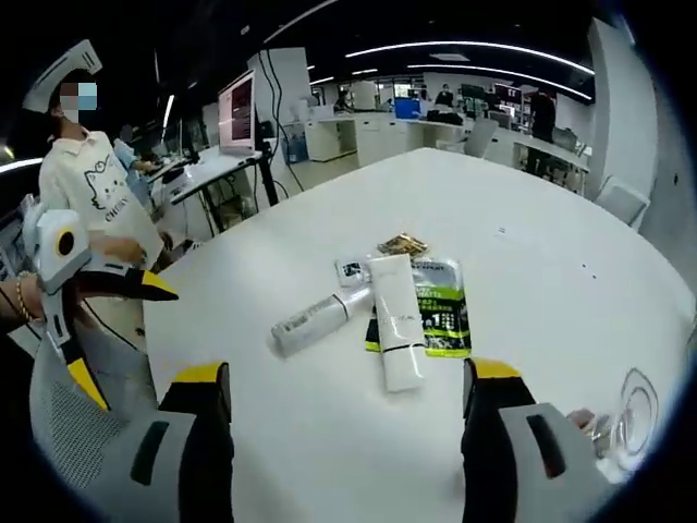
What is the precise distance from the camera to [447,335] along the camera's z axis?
229 millimetres

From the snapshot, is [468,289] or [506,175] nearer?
[468,289]

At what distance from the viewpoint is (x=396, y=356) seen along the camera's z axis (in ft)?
0.642

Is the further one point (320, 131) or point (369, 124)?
point (320, 131)

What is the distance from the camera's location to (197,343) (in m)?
0.254

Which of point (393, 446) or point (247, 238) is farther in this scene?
point (247, 238)

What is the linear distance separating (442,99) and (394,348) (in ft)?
18.678

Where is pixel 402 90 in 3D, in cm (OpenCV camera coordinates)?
(137.3, -412.6, 430.5)

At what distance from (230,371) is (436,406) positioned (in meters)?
0.225

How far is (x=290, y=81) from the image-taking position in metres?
3.409

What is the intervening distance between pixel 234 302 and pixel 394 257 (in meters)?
0.244

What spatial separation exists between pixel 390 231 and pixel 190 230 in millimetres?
1588

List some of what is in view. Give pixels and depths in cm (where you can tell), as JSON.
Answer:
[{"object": "person", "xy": [93, 185]}, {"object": "large tube", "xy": [398, 316], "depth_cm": 22.9}]

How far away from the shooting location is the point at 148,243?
2.007 feet

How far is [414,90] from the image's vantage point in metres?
4.194

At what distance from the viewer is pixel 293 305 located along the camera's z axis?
297mm

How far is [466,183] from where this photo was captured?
568 mm

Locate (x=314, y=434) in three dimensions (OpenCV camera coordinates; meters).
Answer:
(-0.029, 0.158, 0.166)
